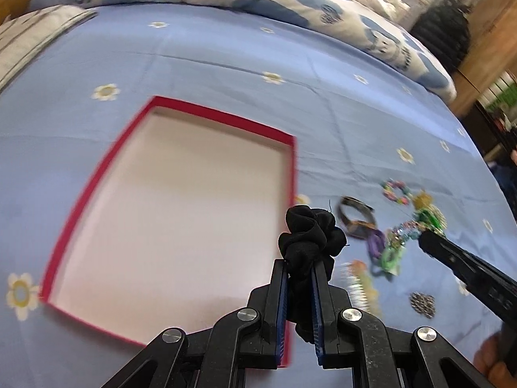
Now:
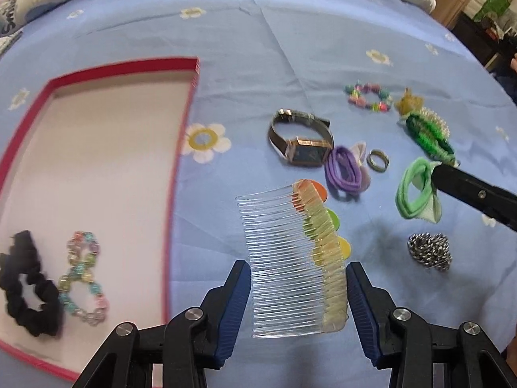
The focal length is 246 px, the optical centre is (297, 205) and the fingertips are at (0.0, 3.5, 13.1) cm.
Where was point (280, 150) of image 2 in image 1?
[343, 225]
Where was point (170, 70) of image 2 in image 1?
[269, 137]
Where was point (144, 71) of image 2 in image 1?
[245, 129]
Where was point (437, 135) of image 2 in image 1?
[437, 227]
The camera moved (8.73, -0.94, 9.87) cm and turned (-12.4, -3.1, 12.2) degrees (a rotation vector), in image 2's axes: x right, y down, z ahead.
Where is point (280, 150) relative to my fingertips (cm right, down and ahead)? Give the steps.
In image 1: (343, 225)
Lens distortion: small
Corrected for the turn = (343, 225) rotated by (12.4, 3.1, -12.2) degrees = (355, 160)
Shift in x = 355 - 280 = 75 px
Pixels from centre = 355 - 297 = 58 px
Depth = (focal length * move right - pixels from centre * move ahead) / shift = (246 * 8.73 - 58 * 9.87) / 75 = (2147.58 - 572.46) / 75 = 1575.12 / 75 = 21.0 cm
Right of the camera = (x - centre x) * depth / focal length = (280 - 297) * 21.0 / 246 = -1.5 cm
Down from the camera = (y - centre y) * depth / focal length = (150 - 205) * 21.0 / 246 = -4.7 cm
From the fingertips = (right, down, depth) - fingertips = (-1.5, -4.7, 21.0) - (0.0, 3.5, 13.1) = (-1.5, -8.2, 7.9) cm
Between the fingers? no
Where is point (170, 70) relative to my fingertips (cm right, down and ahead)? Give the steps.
In image 1: (269, 137)
Lens distortion: too large to triangulate
Estimated depth ~ 21.2 cm
Right of the camera ~ -13.9 cm
Down from the camera ~ -14.6 cm
From the fingertips = (right, down, depth) - fingertips = (-13.9, -14.6, 21.2) - (0.0, 3.5, 13.1) = (-13.9, -18.1, 8.1) cm
Between the fingers? no
